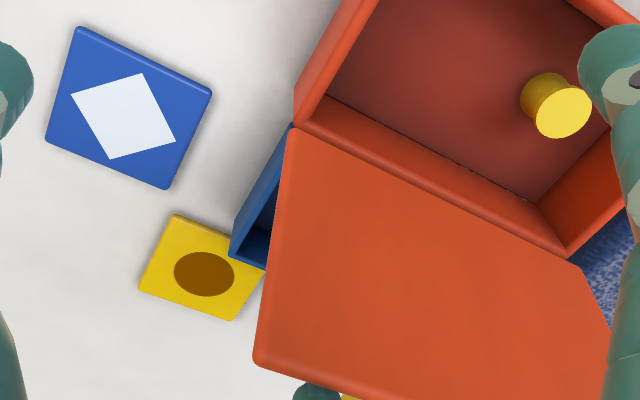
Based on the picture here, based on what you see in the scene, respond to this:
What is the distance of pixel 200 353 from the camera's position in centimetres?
47.8

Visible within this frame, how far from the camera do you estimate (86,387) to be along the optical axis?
1.647 ft

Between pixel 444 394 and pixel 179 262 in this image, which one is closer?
pixel 444 394

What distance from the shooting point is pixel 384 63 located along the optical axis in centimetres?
31.7

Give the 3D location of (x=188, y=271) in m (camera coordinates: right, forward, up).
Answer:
(-0.110, 0.407, -0.060)

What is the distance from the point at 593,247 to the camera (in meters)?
0.430

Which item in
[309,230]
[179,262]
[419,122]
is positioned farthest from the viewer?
[179,262]

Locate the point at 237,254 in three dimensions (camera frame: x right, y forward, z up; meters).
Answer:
(-0.060, 0.353, -0.039)

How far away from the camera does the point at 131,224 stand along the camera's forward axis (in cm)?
38.8

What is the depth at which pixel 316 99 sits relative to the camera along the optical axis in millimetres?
271

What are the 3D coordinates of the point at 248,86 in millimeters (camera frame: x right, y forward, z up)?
(-48, 327, 76)

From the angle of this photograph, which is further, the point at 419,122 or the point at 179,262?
the point at 179,262

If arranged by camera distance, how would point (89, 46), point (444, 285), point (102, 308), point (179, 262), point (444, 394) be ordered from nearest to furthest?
point (444, 394) → point (444, 285) → point (89, 46) → point (179, 262) → point (102, 308)

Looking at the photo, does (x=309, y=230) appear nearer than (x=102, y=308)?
Yes

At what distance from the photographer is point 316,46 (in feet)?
1.011

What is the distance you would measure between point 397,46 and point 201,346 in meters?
0.332

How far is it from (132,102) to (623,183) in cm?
30.4

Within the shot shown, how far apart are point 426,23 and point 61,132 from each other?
0.830 ft

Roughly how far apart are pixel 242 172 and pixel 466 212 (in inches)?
6.45

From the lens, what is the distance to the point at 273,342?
0.548ft

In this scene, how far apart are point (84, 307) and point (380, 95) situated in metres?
0.322

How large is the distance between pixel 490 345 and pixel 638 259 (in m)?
0.174

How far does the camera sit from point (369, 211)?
249 mm
